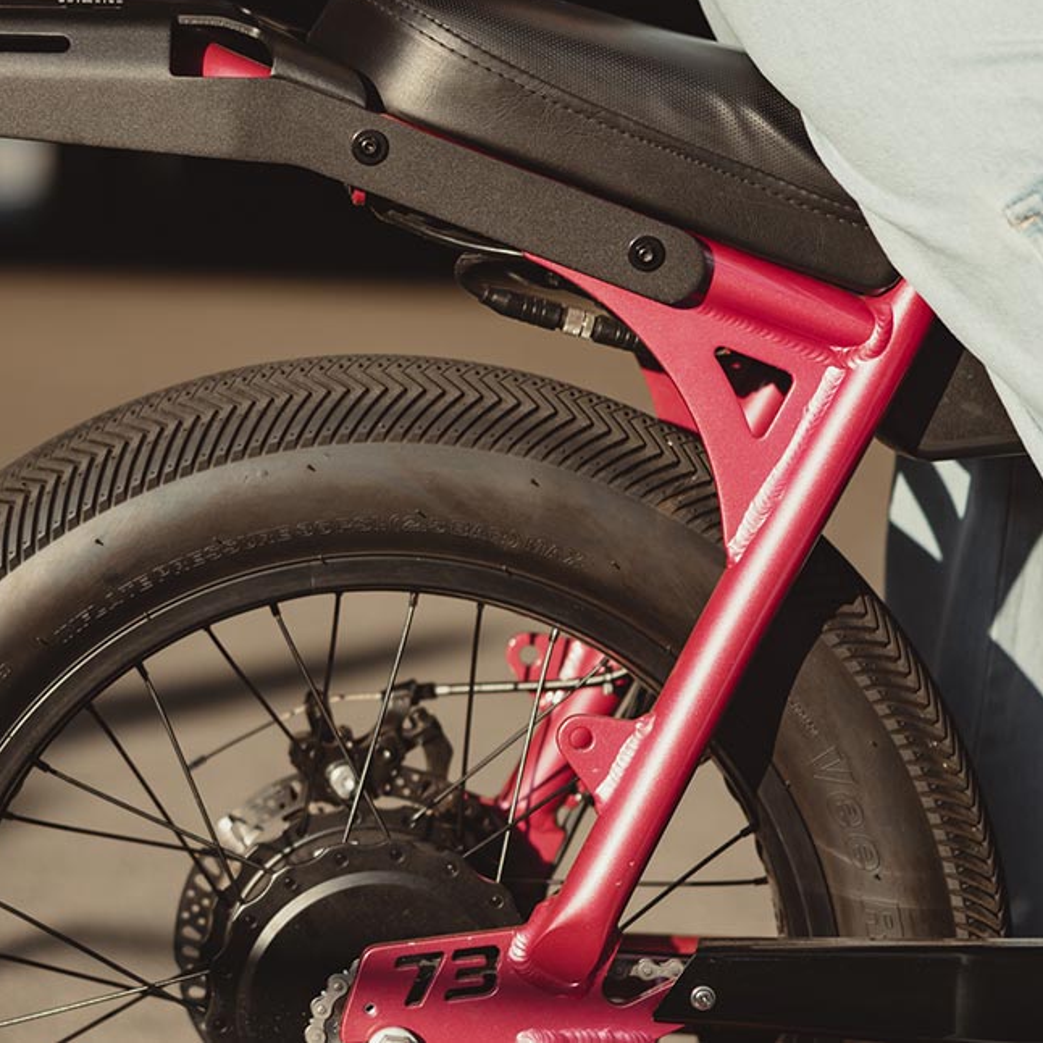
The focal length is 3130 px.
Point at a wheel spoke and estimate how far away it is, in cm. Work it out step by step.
Location: (376, 727)
Edge pixels: (346, 840), (407, 593)
Apparent size = sqrt((407 - 346)**2 + (840 - 593)**2) = 254 px
Actual size ~ 12.8 cm
Distance = focal length * actual size / apparent size = 3130 * 12.8 / 254 = 157.7 cm
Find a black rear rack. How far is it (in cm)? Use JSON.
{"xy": [144, 97], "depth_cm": 143.4}
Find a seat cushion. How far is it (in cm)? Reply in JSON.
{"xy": [601, 108], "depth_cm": 143.5}
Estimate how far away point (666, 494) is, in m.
1.494
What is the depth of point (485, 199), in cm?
144.1
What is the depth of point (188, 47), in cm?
145.1
